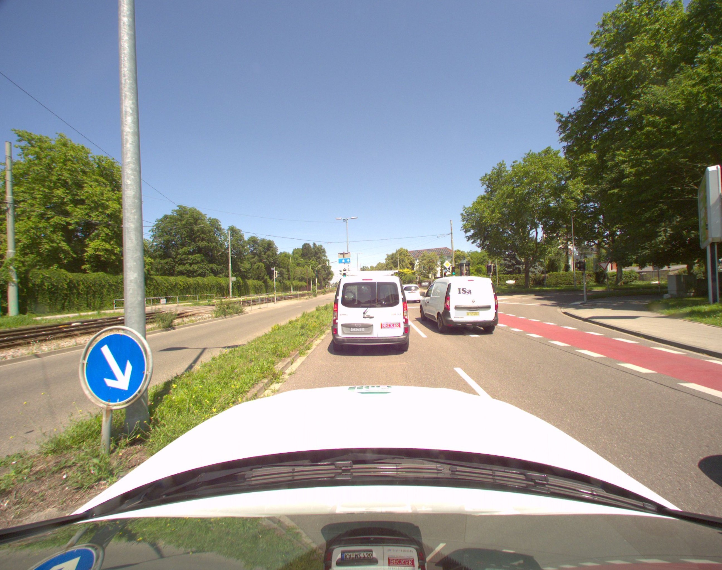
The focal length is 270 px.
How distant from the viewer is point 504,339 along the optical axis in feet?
24.0

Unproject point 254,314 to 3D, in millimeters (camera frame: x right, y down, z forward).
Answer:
(-6706, 1869, 16245)

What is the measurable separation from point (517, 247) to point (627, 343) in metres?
39.2

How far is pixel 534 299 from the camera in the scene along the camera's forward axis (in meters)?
23.2

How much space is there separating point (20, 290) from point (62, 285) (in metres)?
2.34

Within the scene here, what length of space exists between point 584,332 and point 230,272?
44.1 m

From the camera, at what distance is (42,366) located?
19.5ft

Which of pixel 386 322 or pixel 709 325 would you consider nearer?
pixel 386 322

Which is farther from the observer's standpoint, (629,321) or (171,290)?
(171,290)

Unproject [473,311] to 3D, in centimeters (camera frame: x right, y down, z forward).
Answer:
(316, 83, 796)

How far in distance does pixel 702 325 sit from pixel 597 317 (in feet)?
9.39

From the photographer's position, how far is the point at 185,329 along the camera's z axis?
36.1 feet

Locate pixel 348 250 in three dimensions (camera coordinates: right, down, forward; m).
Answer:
(-1.91, -3.44, 28.69)

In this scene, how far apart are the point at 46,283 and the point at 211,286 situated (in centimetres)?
1928

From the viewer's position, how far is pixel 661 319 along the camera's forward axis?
30.3 feet

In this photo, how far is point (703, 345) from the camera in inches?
230

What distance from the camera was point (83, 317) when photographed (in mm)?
16614

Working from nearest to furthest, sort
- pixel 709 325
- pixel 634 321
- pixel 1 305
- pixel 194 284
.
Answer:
pixel 709 325
pixel 634 321
pixel 1 305
pixel 194 284

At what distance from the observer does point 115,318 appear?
54.3 feet

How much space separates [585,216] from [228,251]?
173ft

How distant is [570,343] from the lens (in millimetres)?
6694

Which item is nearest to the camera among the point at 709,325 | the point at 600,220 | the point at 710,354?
the point at 710,354

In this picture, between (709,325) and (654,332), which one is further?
(709,325)
